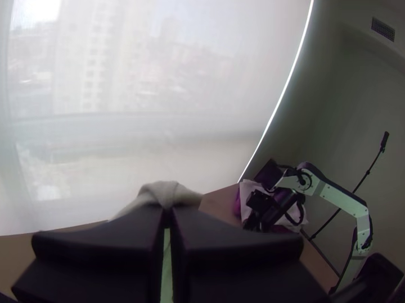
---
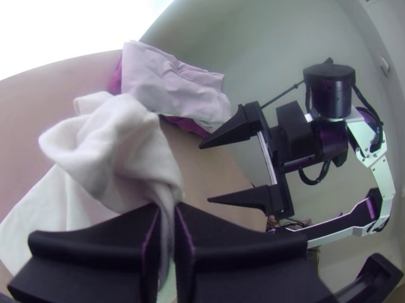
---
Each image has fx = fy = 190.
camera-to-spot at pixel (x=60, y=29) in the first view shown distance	0.323 m.
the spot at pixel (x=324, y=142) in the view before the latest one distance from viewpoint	1.643 m.
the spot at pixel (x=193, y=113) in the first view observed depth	0.778 m.
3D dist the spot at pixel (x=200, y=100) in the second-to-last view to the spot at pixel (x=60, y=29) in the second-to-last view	0.563 m.
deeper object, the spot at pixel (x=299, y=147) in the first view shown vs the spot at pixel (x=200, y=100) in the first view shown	The spot at pixel (x=299, y=147) in the first view shown.
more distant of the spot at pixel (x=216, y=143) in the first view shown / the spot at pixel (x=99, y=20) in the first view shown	The spot at pixel (x=216, y=143) in the first view shown.
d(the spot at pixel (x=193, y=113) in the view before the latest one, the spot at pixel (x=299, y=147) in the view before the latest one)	1.492 m.
